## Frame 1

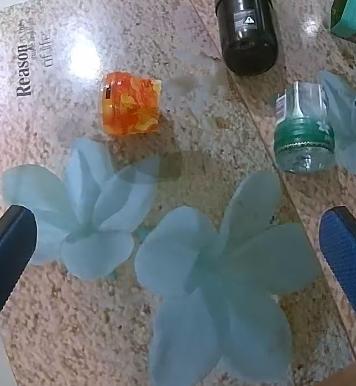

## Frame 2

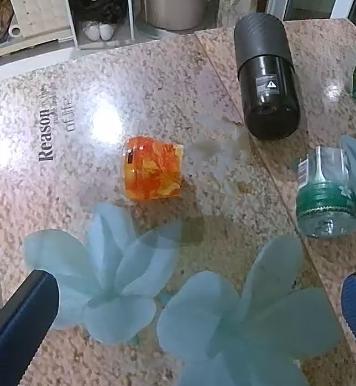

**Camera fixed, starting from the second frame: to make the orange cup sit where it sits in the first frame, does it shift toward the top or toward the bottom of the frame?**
toward the top

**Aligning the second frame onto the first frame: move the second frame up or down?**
up

